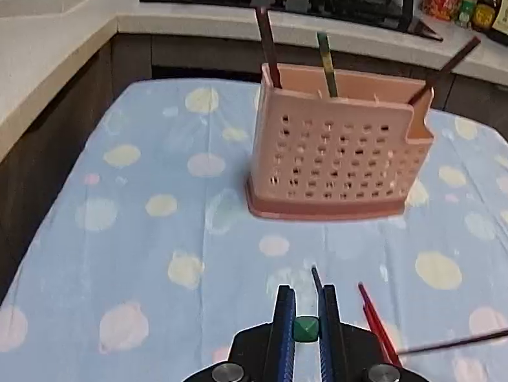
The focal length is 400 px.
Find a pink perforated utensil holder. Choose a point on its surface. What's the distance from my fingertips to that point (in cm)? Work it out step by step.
Where the fingertips would meet: pixel (305, 296), depth ~ 13.1 cm
Pink perforated utensil holder: pixel (338, 155), depth ~ 37.8 cm
Forward = object depth - fingertip depth = 37.8 - 13.1 = 24.7 cm
Right of the fingertips ~ 3.1 cm
Down from the fingertips ~ -7.0 cm
Total distance = sqrt(forward**2 + right**2 + down**2) = sqrt(24.7**2 + 3.1**2 + (-7.0)**2) = 25.9 cm
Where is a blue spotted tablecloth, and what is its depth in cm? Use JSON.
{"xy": [150, 278], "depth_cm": 32.5}
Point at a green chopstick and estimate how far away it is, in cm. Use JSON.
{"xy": [307, 329], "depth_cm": 12.2}
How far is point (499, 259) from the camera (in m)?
0.430
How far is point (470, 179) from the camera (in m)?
0.555
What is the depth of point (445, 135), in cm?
64.0
